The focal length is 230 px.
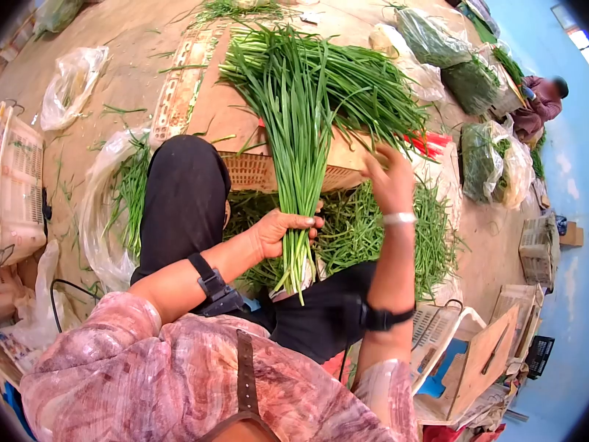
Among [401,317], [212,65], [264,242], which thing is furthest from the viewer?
[212,65]

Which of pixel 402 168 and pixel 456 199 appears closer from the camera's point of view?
pixel 402 168

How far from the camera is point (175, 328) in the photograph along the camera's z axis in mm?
200

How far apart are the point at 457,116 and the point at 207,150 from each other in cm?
158.2

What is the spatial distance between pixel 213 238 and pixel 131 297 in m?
0.182

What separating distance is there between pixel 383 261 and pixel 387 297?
53 millimetres

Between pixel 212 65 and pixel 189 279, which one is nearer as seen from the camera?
pixel 189 279

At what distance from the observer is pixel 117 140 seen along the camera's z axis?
0.560 meters

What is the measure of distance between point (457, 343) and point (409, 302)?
0.890 metres

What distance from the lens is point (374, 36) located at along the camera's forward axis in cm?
90.4

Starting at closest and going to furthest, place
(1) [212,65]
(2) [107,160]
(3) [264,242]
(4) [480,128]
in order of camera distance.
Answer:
(3) [264,242], (1) [212,65], (2) [107,160], (4) [480,128]

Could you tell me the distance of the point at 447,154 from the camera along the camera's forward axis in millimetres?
1019

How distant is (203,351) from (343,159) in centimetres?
41.5

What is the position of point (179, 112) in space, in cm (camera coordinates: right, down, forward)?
(-24.7, -23.5, 40.0)

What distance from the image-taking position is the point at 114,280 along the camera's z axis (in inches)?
21.49

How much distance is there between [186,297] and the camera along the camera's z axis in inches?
11.56

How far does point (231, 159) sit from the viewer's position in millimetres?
736

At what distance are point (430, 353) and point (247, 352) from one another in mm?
707

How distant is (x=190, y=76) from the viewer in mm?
405

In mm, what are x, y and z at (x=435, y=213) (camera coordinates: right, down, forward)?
(682, -39, 939)

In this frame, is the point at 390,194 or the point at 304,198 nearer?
the point at 390,194

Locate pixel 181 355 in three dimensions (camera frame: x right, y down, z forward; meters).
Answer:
(-0.108, 0.128, 0.167)

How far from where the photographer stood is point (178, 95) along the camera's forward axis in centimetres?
39.9
